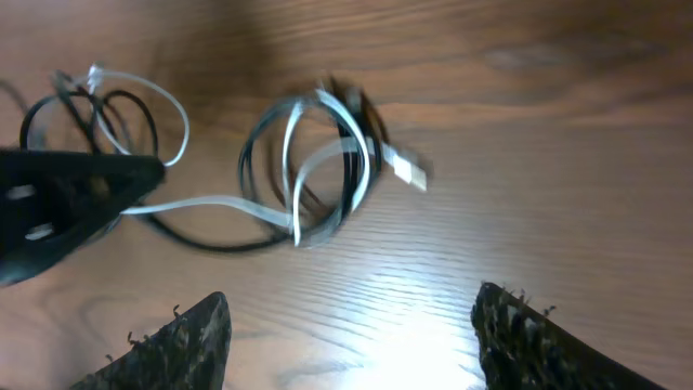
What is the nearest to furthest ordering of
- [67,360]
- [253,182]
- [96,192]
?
[96,192], [253,182], [67,360]

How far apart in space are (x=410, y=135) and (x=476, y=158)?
48mm

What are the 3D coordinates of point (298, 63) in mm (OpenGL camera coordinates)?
(-37, 107, -288)

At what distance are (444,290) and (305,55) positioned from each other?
21.2 centimetres

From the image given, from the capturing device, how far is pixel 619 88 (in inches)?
7.99

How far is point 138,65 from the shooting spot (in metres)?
0.37

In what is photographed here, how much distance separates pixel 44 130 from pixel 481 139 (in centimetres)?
51.9

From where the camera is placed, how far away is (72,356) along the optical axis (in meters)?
0.46

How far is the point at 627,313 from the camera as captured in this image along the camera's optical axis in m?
0.21

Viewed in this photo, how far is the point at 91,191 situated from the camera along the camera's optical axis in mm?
190

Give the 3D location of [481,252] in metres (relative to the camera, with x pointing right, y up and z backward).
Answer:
(0.095, -0.041, -0.241)

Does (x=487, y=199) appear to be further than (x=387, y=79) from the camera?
No

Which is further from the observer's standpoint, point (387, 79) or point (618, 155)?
point (387, 79)

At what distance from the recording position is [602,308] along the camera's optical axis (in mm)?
214

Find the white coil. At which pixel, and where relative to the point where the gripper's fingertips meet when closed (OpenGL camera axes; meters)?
(314, 163), offset (-0.023, 0.060, -0.194)

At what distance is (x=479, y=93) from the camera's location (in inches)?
9.22

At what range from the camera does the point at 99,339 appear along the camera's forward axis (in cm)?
43.1

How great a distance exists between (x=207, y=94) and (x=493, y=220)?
27.2 centimetres
